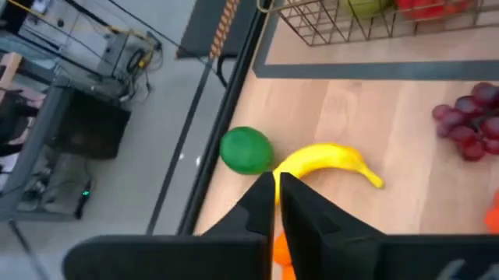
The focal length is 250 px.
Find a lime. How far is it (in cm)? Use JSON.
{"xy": [246, 151], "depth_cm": 33.8}
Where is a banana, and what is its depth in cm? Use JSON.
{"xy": [326, 155], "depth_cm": 30.6}
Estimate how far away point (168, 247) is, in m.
0.036
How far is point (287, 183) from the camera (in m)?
0.094
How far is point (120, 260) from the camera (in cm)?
3.7
